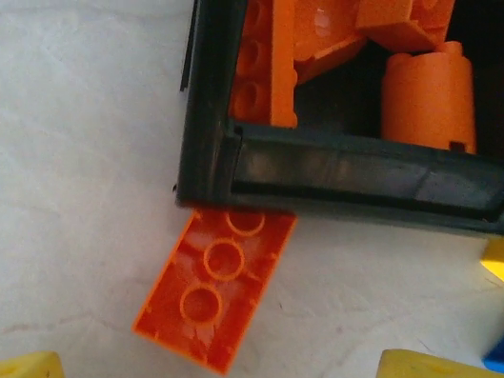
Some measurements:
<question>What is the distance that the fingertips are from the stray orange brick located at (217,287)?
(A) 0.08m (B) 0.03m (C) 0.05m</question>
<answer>(B) 0.03m</answer>
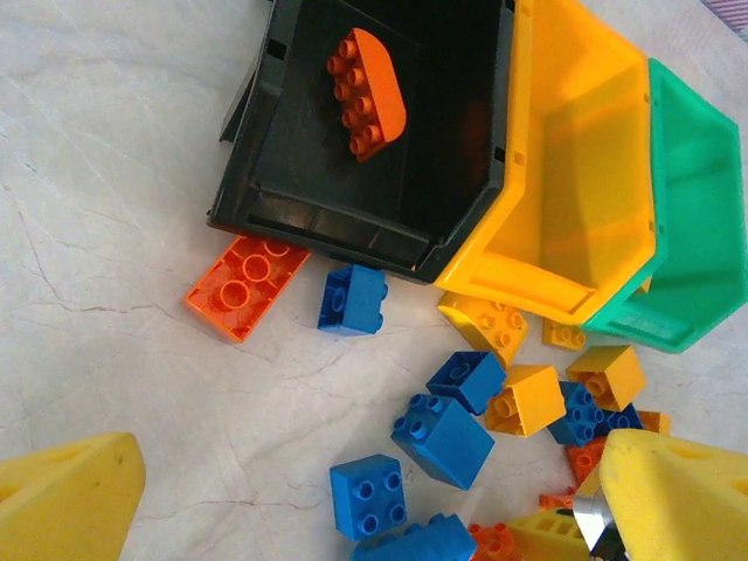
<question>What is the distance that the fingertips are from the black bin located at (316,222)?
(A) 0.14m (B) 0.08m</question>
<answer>(A) 0.14m</answer>
